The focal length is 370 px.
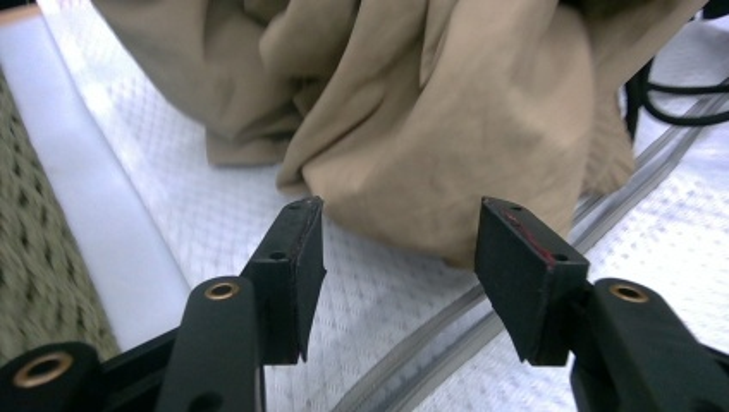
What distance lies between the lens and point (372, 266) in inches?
6.22

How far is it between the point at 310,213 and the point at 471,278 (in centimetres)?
9.1

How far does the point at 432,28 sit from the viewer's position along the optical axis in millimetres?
113

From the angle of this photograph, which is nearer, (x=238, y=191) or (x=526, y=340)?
(x=526, y=340)

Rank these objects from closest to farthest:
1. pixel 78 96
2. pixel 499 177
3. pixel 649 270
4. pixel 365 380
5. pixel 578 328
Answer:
pixel 578 328 < pixel 499 177 < pixel 365 380 < pixel 649 270 < pixel 78 96

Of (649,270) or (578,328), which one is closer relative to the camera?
(578,328)

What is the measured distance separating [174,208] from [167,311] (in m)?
0.05

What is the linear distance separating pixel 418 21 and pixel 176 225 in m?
0.14

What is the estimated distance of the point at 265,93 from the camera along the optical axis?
162mm

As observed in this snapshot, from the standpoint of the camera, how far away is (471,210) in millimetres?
111

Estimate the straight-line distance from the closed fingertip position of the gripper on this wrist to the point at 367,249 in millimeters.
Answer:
51

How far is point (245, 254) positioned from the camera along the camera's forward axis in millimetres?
162

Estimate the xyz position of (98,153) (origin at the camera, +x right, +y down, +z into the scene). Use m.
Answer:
(-0.141, -0.028, 0.197)

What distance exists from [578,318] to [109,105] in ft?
0.83

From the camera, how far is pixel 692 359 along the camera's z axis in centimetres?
5.1

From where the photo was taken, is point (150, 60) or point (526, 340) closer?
point (526, 340)

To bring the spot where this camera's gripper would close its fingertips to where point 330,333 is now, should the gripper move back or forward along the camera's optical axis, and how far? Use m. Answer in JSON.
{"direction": "forward", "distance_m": 0.027}

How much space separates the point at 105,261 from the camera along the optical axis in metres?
0.16

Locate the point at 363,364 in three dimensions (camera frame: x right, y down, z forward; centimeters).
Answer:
(0.0, 5.7, 13.4)

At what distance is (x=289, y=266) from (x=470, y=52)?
79mm

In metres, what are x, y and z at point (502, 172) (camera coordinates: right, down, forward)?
(0.041, -0.010, 0.112)

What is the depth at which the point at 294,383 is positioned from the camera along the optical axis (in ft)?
0.42

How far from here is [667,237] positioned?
0.17m

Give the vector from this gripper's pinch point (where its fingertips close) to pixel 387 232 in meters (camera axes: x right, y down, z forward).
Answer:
(-0.002, 0.002, 0.019)

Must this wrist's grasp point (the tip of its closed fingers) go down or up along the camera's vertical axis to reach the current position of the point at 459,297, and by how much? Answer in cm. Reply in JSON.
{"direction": "down", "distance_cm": 2.9}

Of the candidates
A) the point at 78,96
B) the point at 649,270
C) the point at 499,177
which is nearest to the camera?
the point at 499,177

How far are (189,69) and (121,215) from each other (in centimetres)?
7.7
